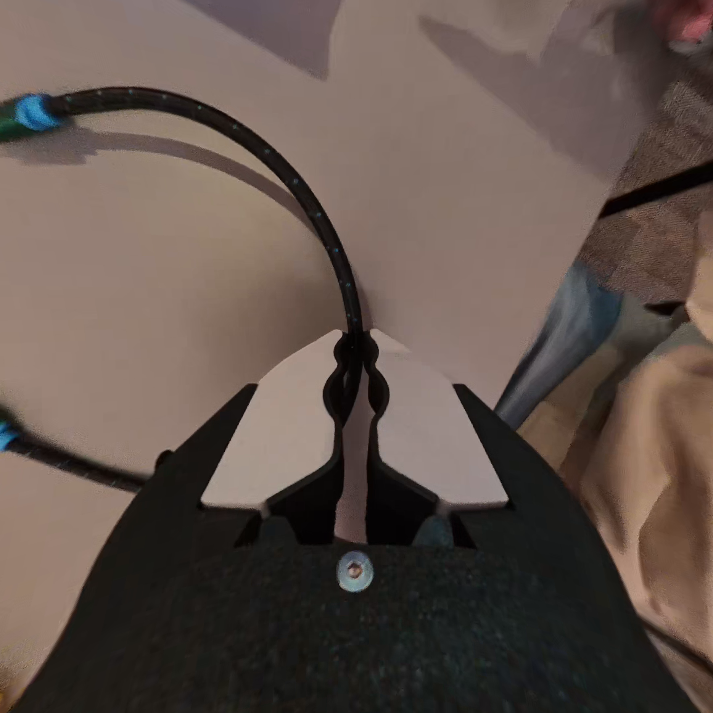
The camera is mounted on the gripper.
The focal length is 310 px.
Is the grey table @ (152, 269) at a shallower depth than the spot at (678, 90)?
Yes
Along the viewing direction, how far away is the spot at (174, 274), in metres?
Roughly 0.155 m.
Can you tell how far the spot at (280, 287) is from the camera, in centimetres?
Depth: 16.0 cm.
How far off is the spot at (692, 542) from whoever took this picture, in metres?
It's 0.184 m away.
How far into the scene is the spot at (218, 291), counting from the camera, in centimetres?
Somewhere near 15.8 cm.
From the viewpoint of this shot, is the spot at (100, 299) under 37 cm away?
Yes
